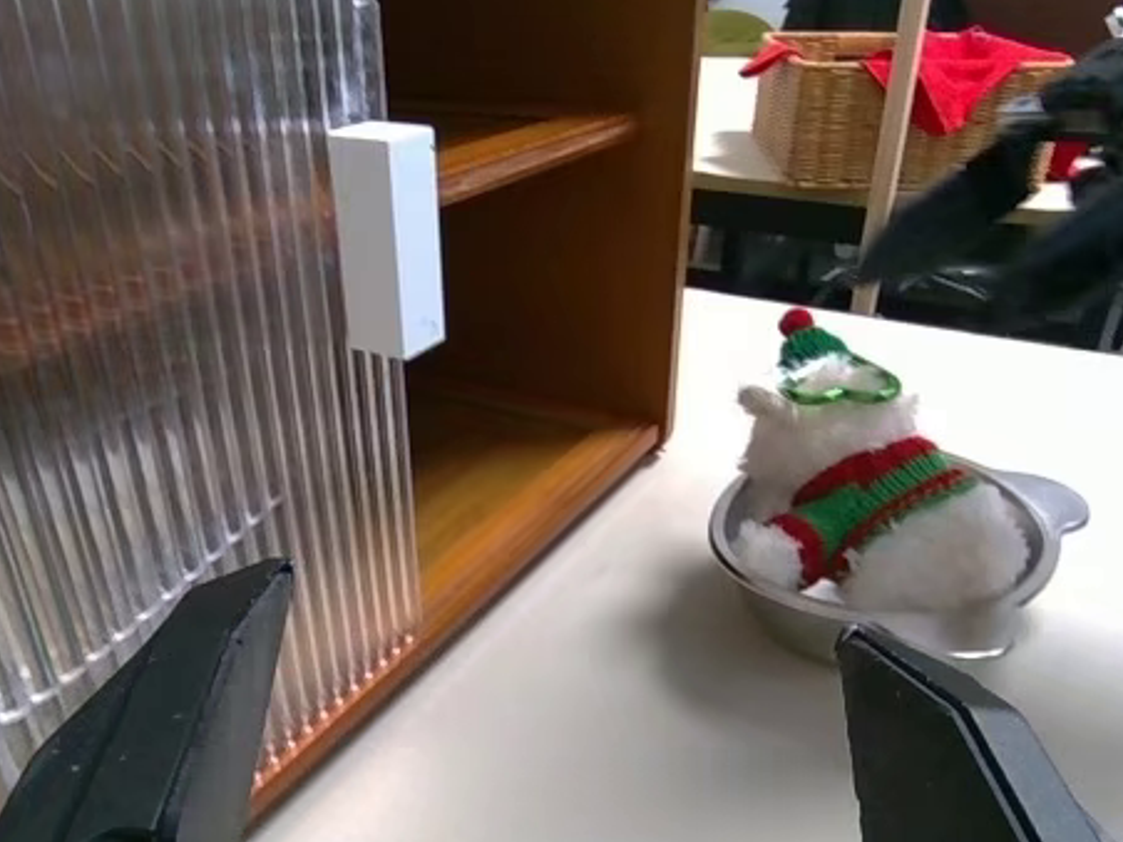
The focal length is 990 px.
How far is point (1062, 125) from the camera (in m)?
0.30
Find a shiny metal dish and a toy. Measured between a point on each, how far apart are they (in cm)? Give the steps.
Shiny metal dish: pixel (803, 622), depth ≈ 33.6 cm
Toy: pixel (875, 512), depth ≈ 33.8 cm
Difference across the image ≈ 4.6 cm
Depth difference = 33.8 - 33.6 = 0.2 cm
Straight-line distance = √(difference across the image² + depth difference²) = √(4.6² + 0.2²) = 4.6 cm
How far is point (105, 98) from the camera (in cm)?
18.4
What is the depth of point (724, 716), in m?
0.34
